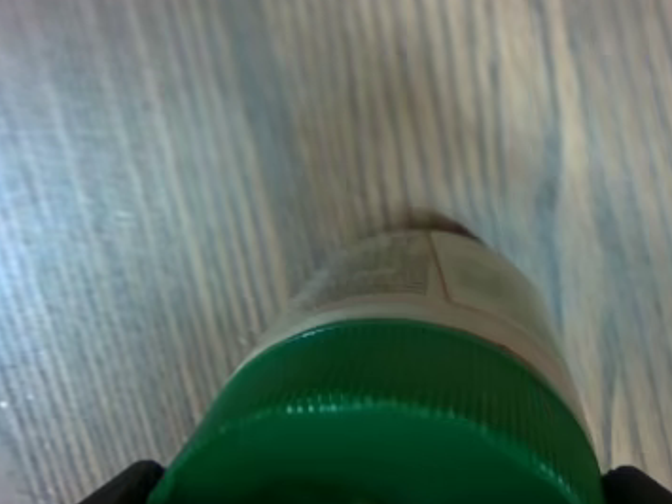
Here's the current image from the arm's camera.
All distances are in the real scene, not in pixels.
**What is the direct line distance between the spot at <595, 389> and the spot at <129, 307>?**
0.127 metres.

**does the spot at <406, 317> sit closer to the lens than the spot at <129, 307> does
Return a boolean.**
True

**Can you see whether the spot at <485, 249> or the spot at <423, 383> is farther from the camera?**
The spot at <485, 249>.

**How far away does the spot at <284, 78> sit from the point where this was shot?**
0.153 metres.

